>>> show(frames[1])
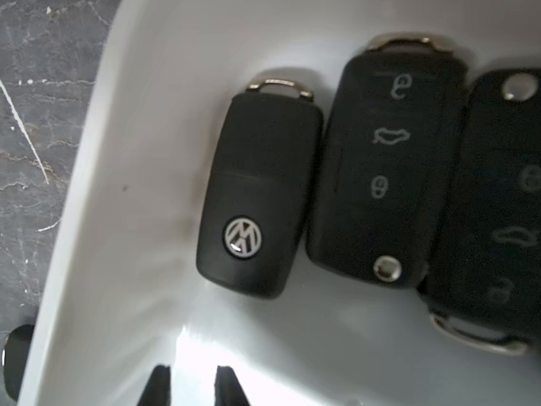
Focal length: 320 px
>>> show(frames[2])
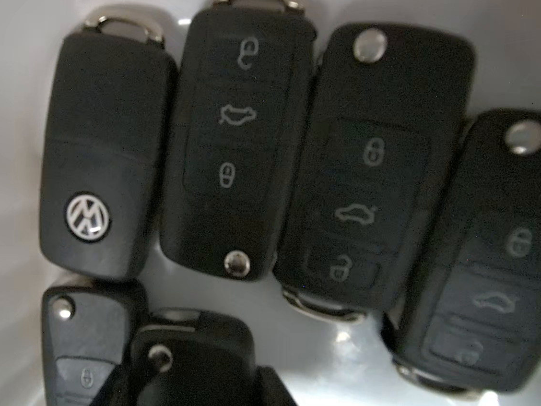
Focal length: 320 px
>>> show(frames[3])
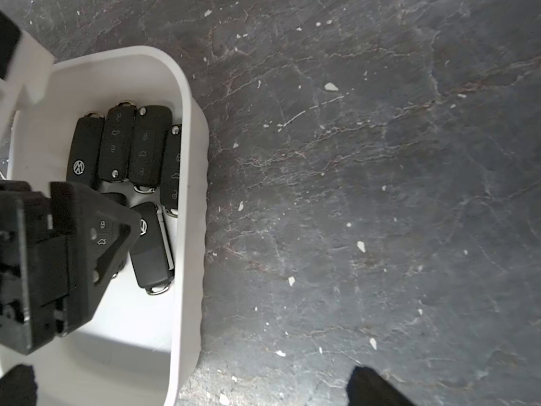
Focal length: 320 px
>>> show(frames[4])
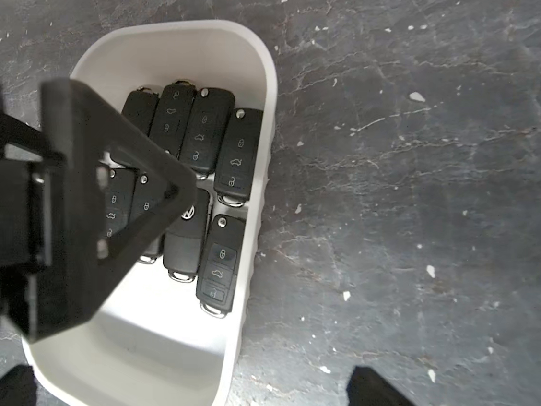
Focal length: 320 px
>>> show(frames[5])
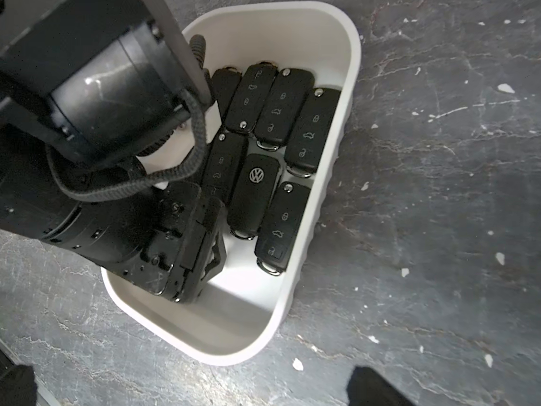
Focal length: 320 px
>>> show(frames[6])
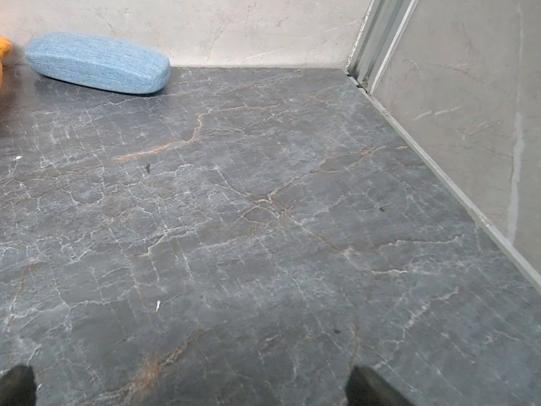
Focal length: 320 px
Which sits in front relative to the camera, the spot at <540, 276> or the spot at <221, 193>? The spot at <221, 193>
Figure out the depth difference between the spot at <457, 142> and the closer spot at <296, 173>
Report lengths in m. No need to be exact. 0.09 m
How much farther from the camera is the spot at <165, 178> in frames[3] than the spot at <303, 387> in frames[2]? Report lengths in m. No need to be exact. 0.13 m
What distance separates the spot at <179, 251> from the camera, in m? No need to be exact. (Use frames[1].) 0.11 m
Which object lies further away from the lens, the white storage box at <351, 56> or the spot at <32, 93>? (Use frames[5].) The white storage box at <351, 56>
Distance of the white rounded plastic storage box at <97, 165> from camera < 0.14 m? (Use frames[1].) Yes
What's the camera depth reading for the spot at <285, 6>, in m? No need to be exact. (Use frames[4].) 0.26 m
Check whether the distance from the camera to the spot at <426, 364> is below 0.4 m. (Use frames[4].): Yes
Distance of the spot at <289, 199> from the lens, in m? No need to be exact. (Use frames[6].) 0.27 m
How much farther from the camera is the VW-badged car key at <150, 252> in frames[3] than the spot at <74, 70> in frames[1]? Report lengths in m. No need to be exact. 0.10 m
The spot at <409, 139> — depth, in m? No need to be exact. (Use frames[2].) 0.08 m
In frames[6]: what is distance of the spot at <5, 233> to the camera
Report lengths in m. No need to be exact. 0.18 m
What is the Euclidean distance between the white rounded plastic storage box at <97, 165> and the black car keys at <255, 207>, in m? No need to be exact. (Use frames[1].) 0.05 m
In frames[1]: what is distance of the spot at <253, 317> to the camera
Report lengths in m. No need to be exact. 0.12 m
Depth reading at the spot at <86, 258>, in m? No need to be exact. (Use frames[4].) 0.09 m
